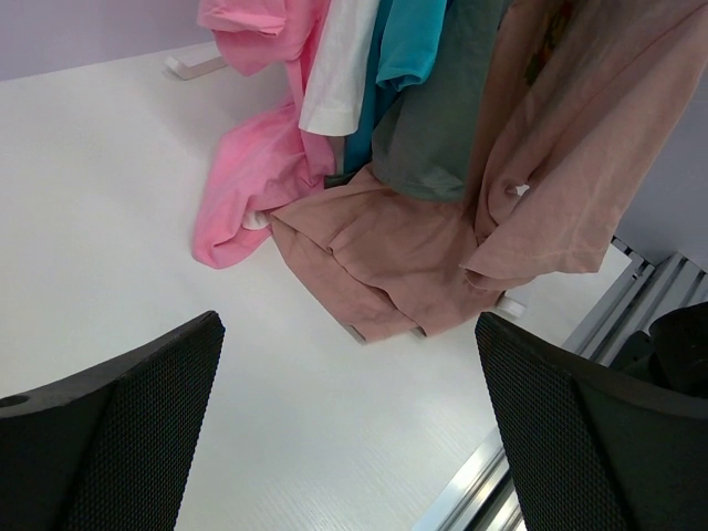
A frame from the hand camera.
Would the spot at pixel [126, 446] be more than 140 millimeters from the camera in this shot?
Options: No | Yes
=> No
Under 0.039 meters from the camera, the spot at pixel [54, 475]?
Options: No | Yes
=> No
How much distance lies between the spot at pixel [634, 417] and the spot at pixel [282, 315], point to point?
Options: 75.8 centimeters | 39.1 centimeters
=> 39.1 centimeters
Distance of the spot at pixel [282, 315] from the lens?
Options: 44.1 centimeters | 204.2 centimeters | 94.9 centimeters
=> 44.1 centimeters
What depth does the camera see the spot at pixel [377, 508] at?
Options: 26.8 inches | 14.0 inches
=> 14.0 inches
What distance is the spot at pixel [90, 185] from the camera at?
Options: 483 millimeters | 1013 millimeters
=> 483 millimeters
